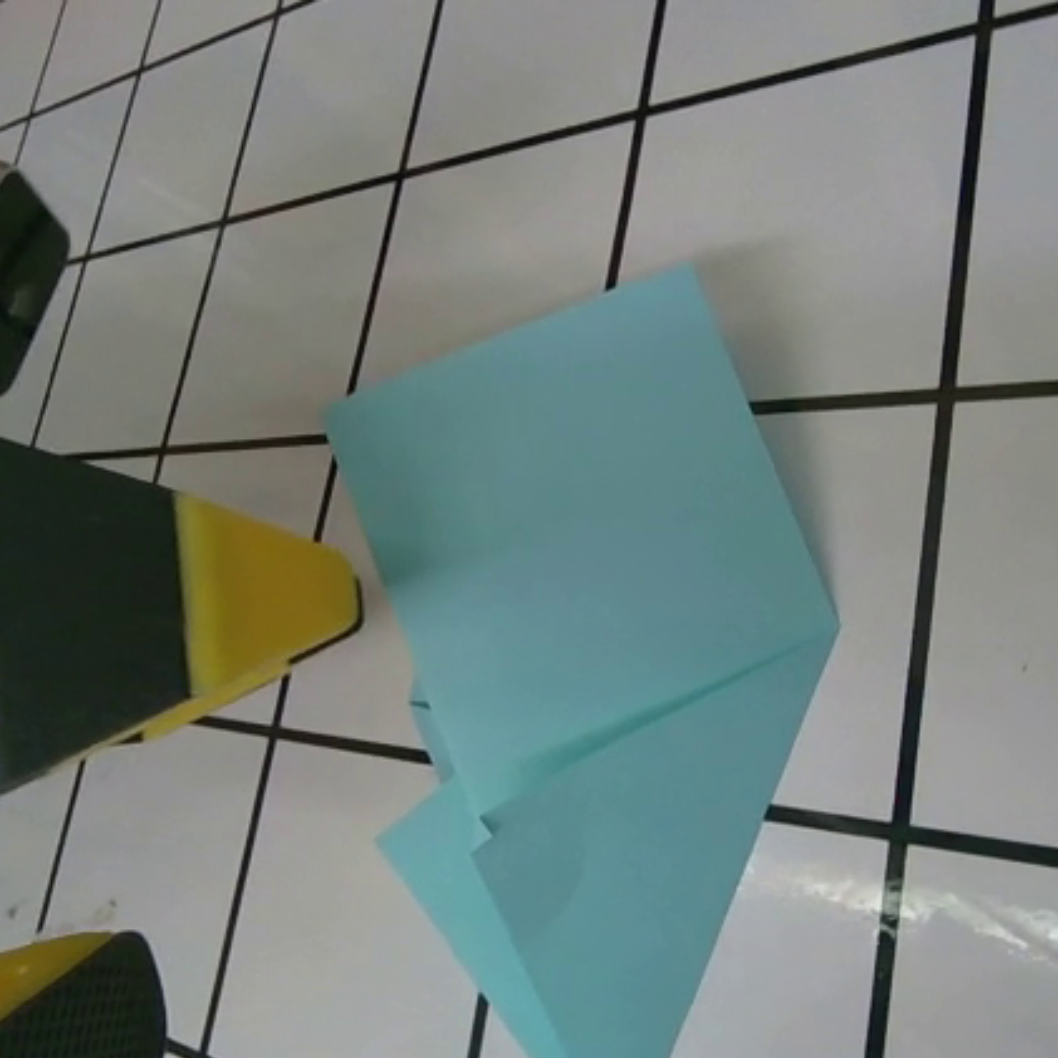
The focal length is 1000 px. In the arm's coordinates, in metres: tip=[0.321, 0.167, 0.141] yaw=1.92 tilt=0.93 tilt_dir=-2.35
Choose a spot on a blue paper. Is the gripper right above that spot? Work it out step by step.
Blue paper: pixel (616, 614)
Spot straight below the gripper: (956, 969)
Gap right in the image ≈ -0.062 m
Gap up in the image ≈ 0.079 m
Image right, in the arm's axes = (cos(yaw), sin(yaw)) = (cos(1.92), sin(1.92)) = (-0.342, 0.940)
Image up, in the arm's axes = (-sin(yaw), cos(yaw)) = (-0.940, -0.342)
Move = gap right · image right + gap up · image up = -0.062 · (-0.342, 0.940) + 0.079 · (-0.940, -0.342) = (-0.053, -0.085) m
Goal = tip + move = (0.321, 0.167) + (-0.053, -0.085) = (0.268, 0.082) m
Length of the move = √((-0.053)² + (-0.085)²) = 0.100 m
Lined up (within 0.02 m)? 0.100 ≥ 0.02, so no
